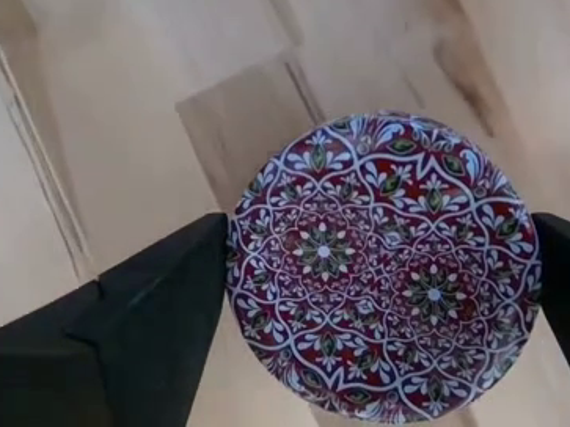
Find the distance between the red-patterned holder at (x=380, y=253) and the camera. Give it in cm. Round it. Digits only.
Answer:
10
